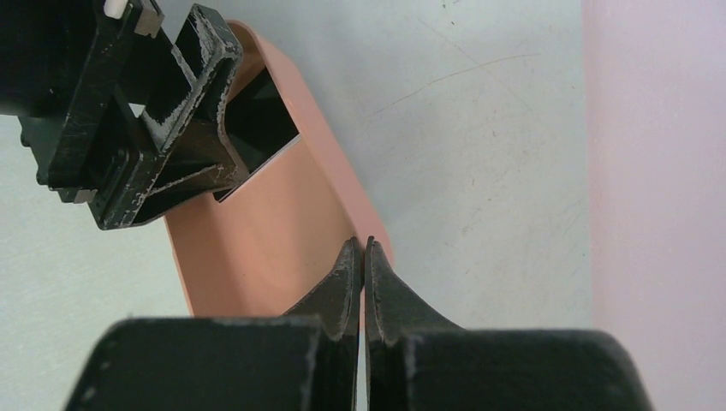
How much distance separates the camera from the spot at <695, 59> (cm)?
~41.2 cm
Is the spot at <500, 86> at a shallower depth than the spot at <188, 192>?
no
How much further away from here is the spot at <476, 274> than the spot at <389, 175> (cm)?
~8.9 cm
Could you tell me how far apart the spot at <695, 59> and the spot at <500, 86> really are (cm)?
~22.0 cm
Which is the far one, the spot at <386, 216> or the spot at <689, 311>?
the spot at <689, 311>
